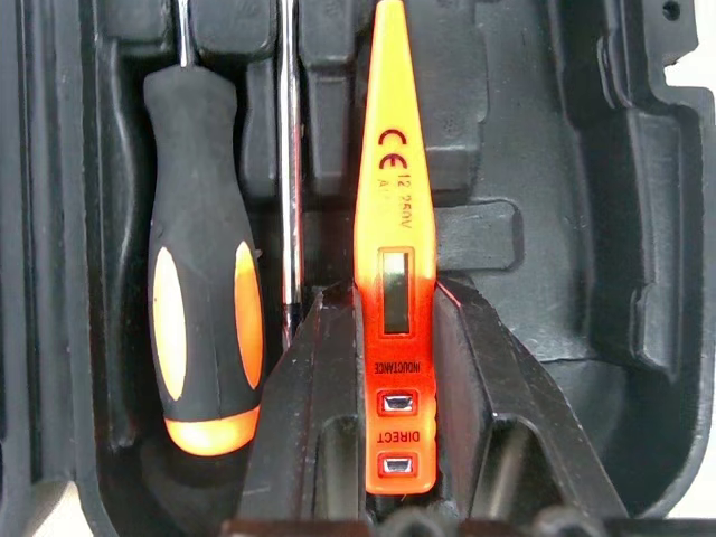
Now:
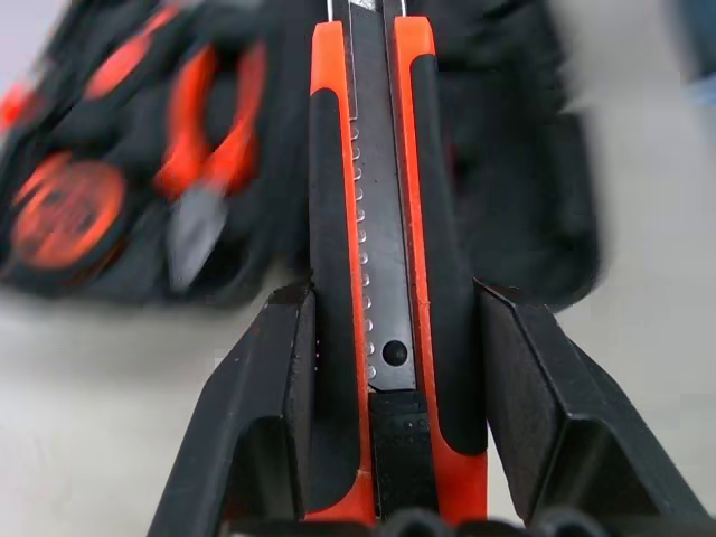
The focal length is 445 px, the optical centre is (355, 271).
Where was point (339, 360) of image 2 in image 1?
moved
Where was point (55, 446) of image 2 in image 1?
out of view
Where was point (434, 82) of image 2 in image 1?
moved
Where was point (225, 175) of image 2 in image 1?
out of view
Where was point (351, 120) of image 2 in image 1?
moved
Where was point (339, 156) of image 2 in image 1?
moved
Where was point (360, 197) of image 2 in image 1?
moved
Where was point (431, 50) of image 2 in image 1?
moved
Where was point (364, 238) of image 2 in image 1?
moved
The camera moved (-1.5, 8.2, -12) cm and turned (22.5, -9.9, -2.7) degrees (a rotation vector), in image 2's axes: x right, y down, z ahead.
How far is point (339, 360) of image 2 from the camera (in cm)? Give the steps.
In image 1: it moved, so can't triangulate
Depth ≈ 8.7 cm
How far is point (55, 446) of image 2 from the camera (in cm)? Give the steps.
In image 1: out of view, so can't triangulate
Depth ≈ 18.7 cm
